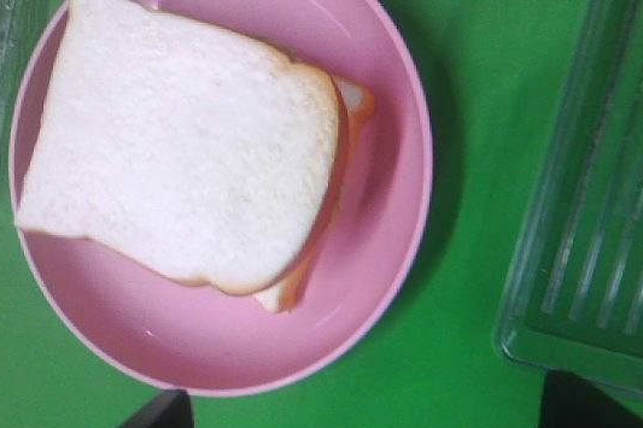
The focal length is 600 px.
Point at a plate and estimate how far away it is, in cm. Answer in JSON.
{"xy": [200, 340], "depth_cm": 29.8}
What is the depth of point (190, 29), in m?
0.245
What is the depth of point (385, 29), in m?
0.238
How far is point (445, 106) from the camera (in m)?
0.265
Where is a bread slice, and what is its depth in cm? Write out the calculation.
Position in the image: (190, 153)
Endpoints: (45, 109), (337, 194)
Size in pixels = √((337 - 45)² + (194 - 109)²) = 304 px
True size ≈ 13.1 cm
Depth = focal length × true size / size in pixels = 600 × 13.1 / 304 = 25.9 cm
